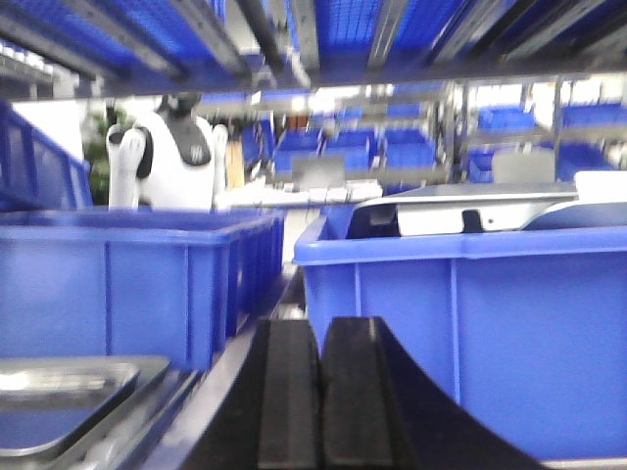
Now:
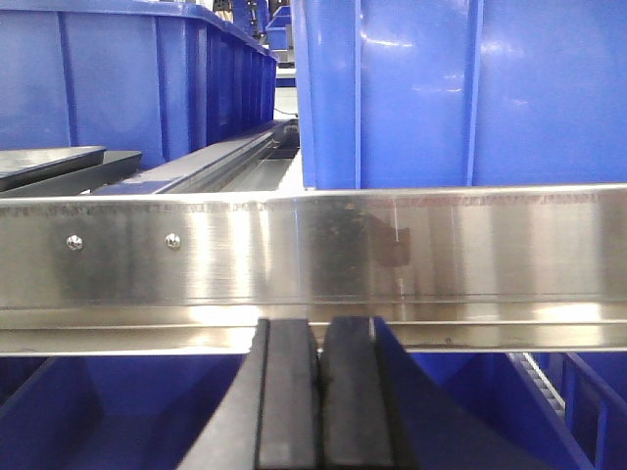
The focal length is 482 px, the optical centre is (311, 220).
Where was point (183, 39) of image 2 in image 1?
[210, 262]
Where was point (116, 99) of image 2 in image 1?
[148, 311]
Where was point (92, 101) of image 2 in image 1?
[128, 313]
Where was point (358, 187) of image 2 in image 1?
hidden
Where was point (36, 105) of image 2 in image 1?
[78, 316]
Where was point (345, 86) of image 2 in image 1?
hidden
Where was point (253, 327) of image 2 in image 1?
out of view
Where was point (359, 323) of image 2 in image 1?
on the gripper
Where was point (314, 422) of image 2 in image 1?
on the gripper
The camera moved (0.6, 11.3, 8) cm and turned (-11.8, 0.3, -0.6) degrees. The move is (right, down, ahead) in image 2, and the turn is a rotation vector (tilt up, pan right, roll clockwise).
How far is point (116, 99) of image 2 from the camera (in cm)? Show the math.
Match in image 1: (148, 311)
Lens distortion: small
Corrected for the turn = (148, 311) rotated by (11.8, -0.3, 0.6) degrees = (148, 209)
Shift in y = 209 - 99 = 110 px
Pixels from centre = 209 - 220 = -11 px
Depth = (focal length * move down - pixels from centre * move ahead) / shift = (482 * 11.3 - (-11) * 8) / 110 = (5446.6 - (-88)) / 110 = 5534.6 / 110 = 50.3 cm
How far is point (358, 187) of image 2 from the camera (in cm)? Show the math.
Match in image 1: hidden, so can't triangulate
Depth ~ 29.6 cm
